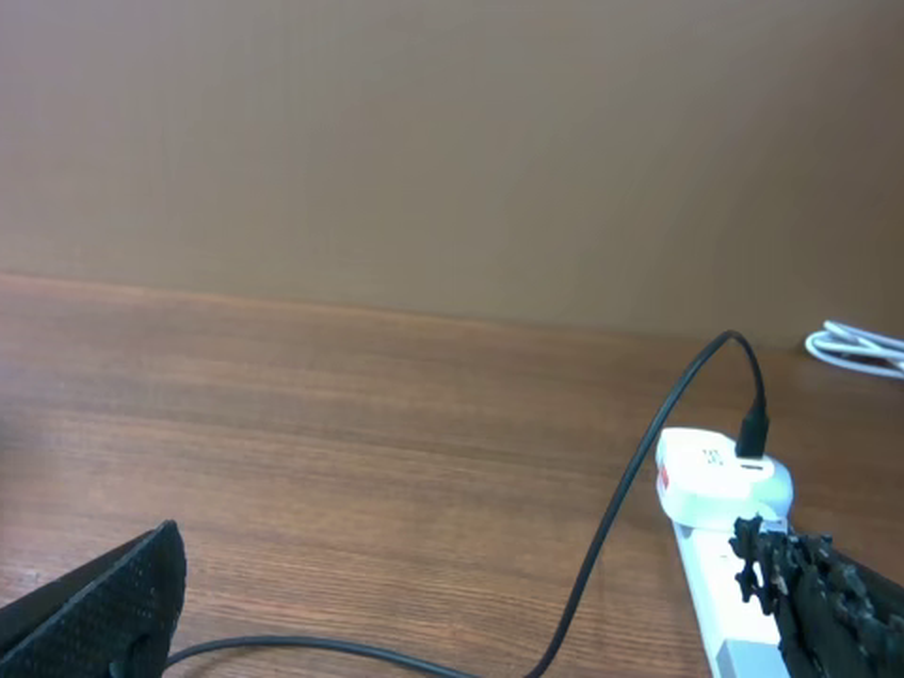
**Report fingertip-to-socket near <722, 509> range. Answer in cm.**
Estimated at 28 centimeters.

